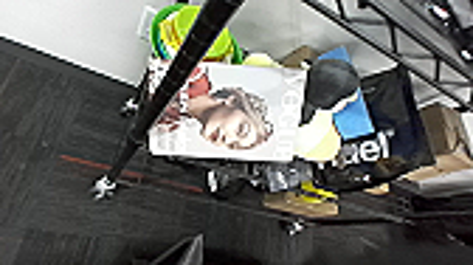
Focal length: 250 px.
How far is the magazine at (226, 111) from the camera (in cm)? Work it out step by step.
True size ≈ 15.9 cm
Opposite edges: (224, 156), (230, 66)
Size in the image = √((230 − 224)² + (156 − 66)²) = 90 px
Depth = focal length × true size / size in the image = 250 × 15.9 / 90 = 44.2 cm
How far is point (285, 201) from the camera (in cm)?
92.6
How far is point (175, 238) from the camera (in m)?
1.010
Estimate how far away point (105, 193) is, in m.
0.877
